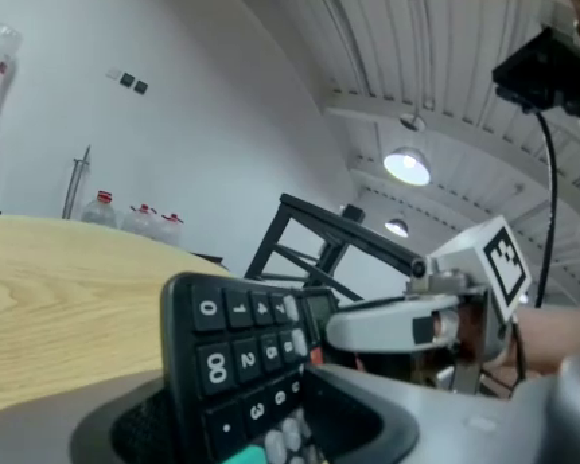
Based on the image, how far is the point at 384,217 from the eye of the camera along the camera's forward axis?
5158mm

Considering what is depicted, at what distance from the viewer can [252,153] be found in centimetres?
214.9

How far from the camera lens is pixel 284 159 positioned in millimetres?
2604

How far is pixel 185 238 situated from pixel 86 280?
6.293 ft

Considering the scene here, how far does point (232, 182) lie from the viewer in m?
2.078

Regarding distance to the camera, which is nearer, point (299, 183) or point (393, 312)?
point (393, 312)

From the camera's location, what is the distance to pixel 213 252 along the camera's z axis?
2.218 meters

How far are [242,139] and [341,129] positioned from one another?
2053mm

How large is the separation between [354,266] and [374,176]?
2.285m

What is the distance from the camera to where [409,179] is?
6.965 feet

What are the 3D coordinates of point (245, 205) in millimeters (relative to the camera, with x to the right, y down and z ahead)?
(-508, -325, 2363)

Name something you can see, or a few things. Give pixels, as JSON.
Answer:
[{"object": "calculator", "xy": [241, 404]}]

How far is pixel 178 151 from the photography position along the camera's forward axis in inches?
58.50

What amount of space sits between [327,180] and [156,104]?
3.028 m

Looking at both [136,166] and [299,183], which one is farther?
[299,183]

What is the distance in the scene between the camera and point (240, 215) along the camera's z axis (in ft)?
7.761

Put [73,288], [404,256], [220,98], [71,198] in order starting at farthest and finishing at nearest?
[220,98] > [71,198] > [404,256] > [73,288]

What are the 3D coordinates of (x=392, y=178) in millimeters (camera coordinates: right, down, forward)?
(1989, -1076, 3971)
